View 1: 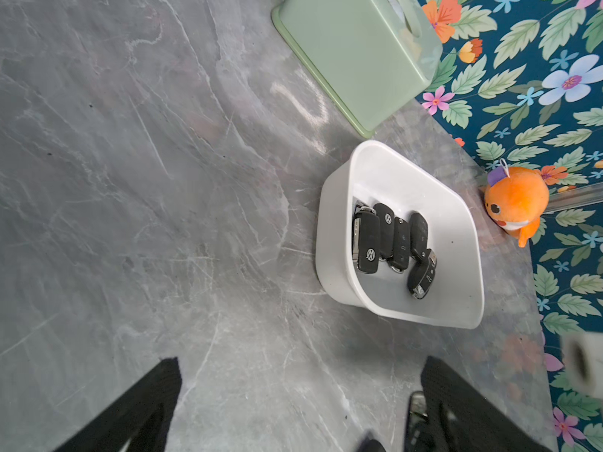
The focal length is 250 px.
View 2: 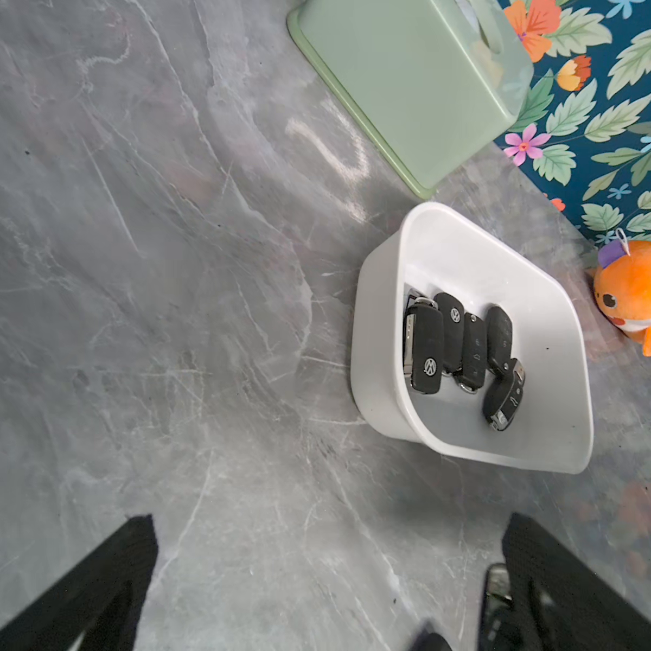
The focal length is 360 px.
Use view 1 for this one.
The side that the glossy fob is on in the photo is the right.
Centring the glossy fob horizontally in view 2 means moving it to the left.
